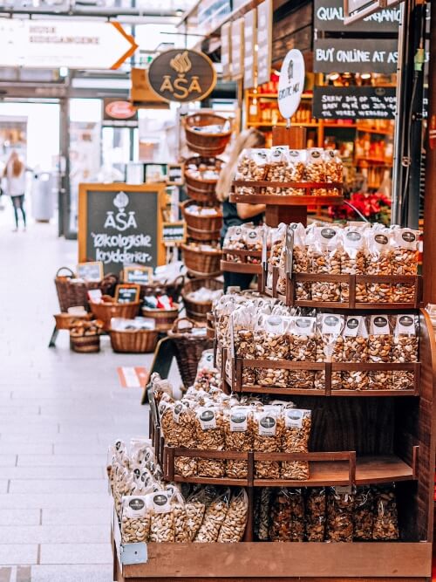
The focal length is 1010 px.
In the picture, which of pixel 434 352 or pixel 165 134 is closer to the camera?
pixel 434 352

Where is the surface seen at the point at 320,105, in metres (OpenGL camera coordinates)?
(0.77, 1.39, -7.57)

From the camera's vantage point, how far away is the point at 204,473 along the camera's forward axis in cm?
342

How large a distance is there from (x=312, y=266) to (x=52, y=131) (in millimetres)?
20111

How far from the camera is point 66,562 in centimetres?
432

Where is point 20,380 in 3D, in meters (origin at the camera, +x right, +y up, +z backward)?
(-1.54, -0.70, -7.92)

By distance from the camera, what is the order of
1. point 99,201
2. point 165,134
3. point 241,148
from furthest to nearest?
point 165,134 → point 99,201 → point 241,148

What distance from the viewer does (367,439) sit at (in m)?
3.75

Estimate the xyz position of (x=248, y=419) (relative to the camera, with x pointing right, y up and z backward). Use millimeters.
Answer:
(103, -428, -3381)

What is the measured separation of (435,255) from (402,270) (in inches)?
100

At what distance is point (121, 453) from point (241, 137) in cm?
311

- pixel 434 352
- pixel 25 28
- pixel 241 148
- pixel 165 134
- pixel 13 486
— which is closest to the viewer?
pixel 434 352

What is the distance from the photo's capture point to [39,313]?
445 inches

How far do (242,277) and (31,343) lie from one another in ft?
11.0

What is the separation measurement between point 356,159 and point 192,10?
9.93 ft

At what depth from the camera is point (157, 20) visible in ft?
53.2

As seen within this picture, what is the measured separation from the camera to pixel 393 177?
19.6 ft

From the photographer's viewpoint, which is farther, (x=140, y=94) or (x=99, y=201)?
(x=140, y=94)

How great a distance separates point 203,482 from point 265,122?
1030 centimetres

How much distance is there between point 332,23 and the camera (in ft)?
22.5

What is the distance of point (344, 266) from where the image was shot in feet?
11.4

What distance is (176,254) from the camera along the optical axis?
45.3 ft

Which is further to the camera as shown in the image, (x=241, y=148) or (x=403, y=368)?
(x=241, y=148)
